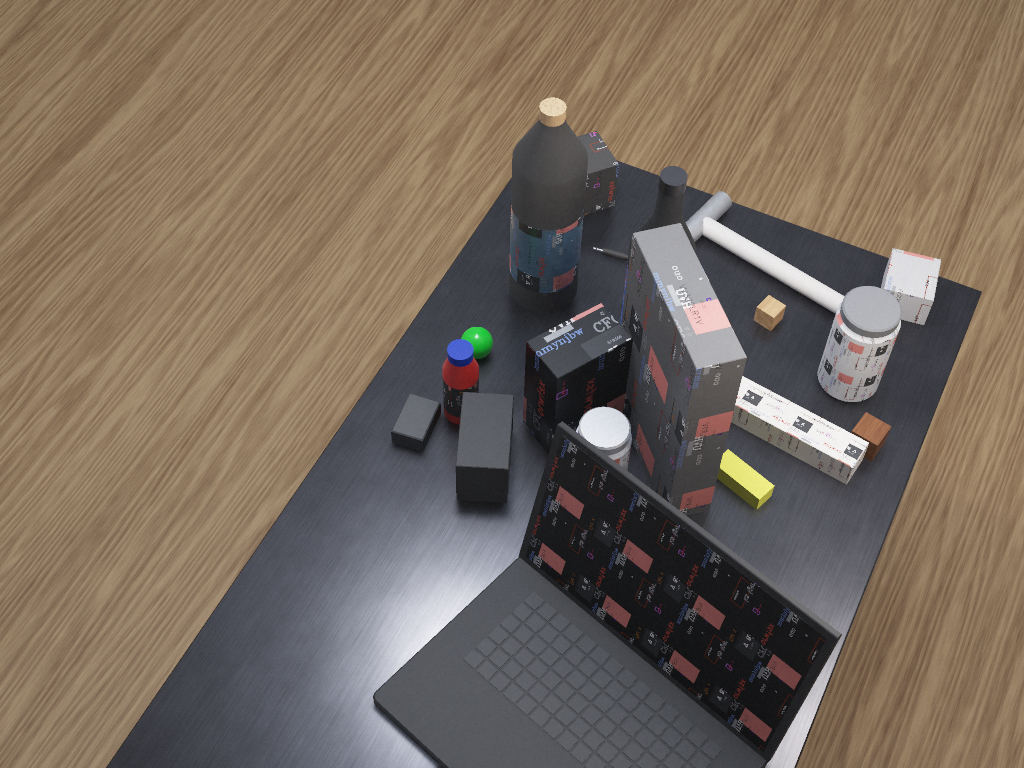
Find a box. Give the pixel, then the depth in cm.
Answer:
(484,447), 162.4 cm

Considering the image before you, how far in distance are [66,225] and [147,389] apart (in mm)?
449

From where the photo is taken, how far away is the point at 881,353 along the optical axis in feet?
5.511

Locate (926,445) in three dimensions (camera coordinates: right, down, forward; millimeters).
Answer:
(734, 109, 2557)

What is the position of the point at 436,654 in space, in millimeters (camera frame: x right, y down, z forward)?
(-81, 289, 1541)

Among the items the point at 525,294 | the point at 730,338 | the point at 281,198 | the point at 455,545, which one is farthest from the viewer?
the point at 281,198

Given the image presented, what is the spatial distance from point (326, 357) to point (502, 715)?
1.256 meters

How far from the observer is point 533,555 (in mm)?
1592

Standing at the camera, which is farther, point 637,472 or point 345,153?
point 345,153

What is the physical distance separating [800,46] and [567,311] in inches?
62.62

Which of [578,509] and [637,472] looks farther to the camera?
[637,472]

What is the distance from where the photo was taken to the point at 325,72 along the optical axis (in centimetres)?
309.7

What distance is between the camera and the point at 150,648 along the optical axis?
90.55 inches

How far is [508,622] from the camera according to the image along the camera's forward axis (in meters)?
1.563

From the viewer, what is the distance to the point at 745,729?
147.8 centimetres

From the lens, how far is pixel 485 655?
154.0 centimetres

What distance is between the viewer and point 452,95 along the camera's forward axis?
120.57 inches

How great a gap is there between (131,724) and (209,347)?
0.733 meters

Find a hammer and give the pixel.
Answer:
(756,253)
